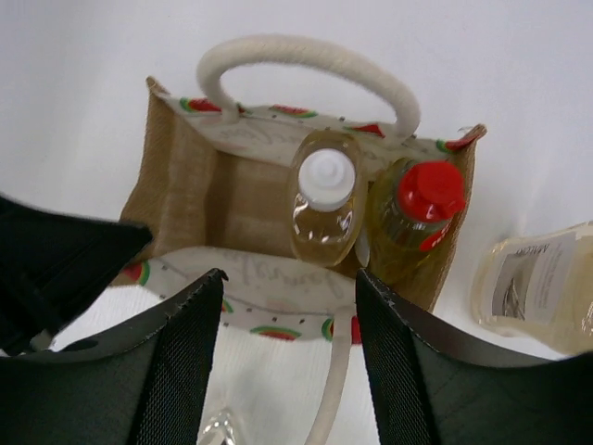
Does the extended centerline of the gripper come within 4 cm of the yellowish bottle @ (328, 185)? Yes.
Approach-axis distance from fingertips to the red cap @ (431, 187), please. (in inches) 1.7 in.
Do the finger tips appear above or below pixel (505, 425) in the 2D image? Above.
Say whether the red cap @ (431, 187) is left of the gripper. No.
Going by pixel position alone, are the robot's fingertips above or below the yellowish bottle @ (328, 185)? Below.
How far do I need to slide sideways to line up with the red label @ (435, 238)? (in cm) Right by 8.3 cm.
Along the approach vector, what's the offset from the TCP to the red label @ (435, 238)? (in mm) 46 mm.
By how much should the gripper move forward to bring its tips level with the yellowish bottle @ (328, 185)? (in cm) 5.9 cm.
